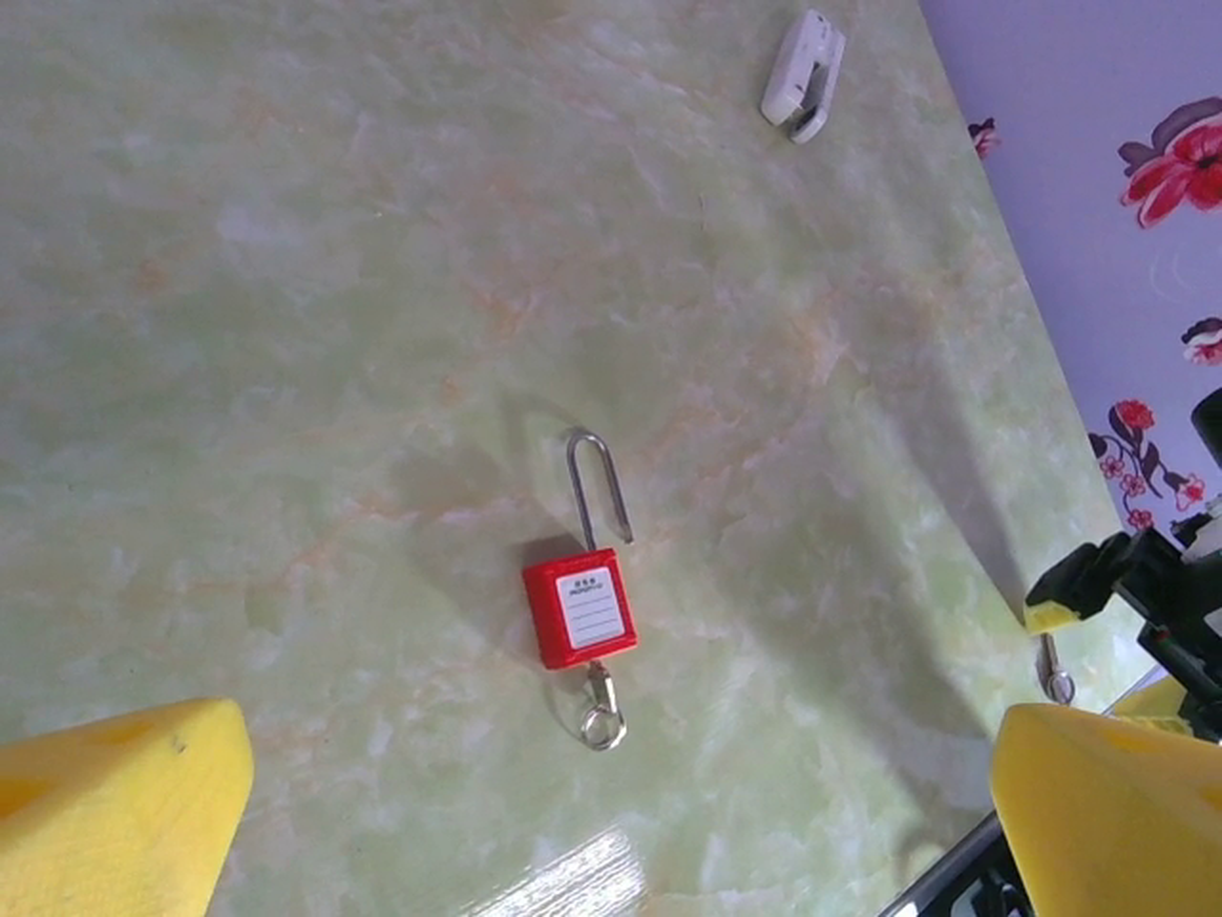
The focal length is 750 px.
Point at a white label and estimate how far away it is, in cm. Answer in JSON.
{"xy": [587, 593], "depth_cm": 32.4}
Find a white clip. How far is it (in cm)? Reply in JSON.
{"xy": [799, 90], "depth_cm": 49.6}
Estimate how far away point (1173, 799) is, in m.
0.07
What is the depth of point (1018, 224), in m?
0.69
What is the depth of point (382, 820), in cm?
27.7
